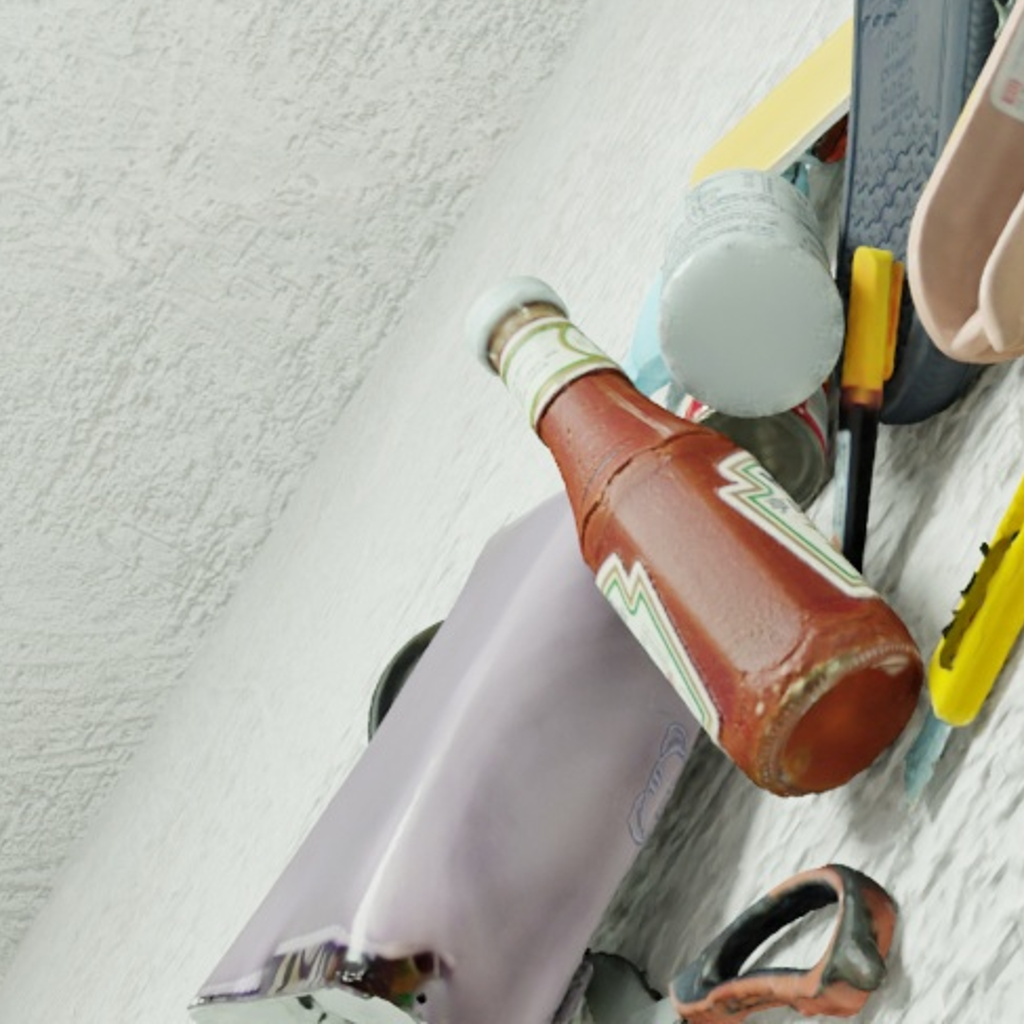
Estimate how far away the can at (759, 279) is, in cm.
65.5
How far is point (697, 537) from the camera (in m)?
0.543
